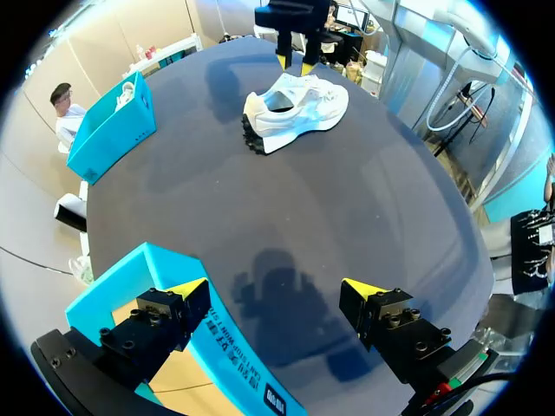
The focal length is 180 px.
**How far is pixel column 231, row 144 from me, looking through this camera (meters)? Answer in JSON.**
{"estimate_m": 0.379}

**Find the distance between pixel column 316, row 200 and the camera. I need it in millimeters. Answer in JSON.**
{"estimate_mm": 326}

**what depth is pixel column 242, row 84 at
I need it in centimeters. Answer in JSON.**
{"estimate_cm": 47.2}

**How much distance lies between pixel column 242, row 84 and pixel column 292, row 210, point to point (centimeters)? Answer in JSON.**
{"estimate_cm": 44.9}

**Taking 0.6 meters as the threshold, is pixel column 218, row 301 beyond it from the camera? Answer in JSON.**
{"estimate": false}

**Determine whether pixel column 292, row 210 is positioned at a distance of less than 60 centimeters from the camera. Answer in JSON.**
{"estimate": true}

